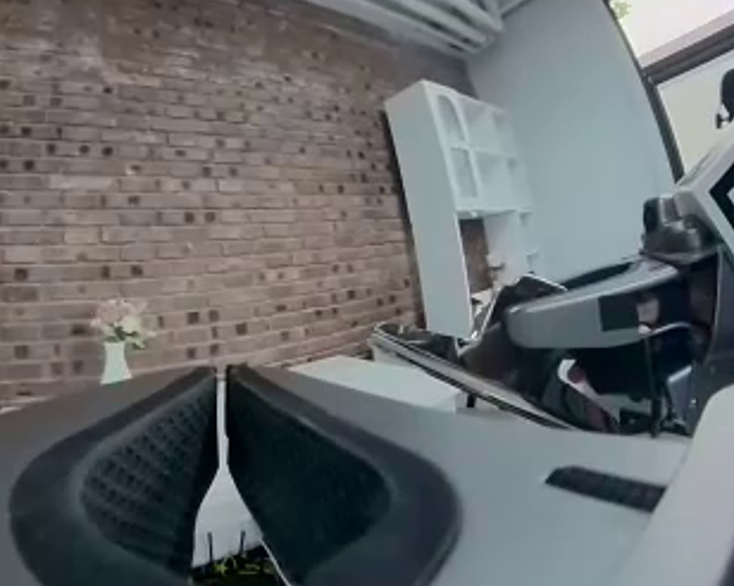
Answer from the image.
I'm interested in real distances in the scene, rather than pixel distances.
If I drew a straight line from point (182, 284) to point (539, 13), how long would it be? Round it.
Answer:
3.3 m
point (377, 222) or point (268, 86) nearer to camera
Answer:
point (268, 86)
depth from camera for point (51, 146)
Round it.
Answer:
0.8 m
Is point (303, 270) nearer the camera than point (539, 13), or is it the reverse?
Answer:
point (303, 270)
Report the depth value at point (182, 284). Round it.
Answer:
1.2 m
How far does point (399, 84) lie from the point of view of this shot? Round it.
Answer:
2.2 m
